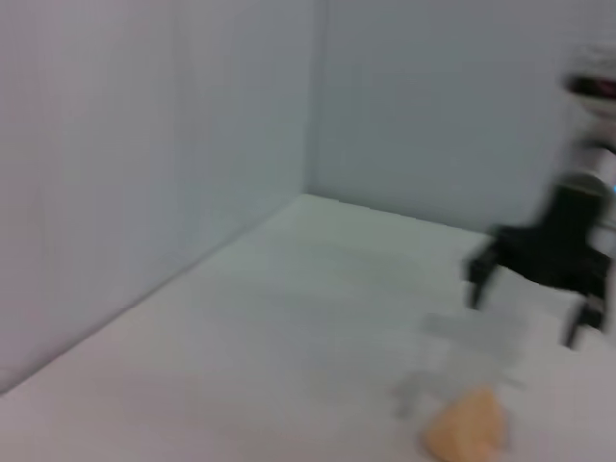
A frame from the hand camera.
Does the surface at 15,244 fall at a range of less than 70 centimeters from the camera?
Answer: yep
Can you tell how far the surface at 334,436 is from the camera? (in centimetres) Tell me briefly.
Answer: Approximately 46.0 centimeters.
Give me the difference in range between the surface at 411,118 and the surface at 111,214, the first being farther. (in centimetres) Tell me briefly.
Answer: Depth difference is 35.1 centimeters.
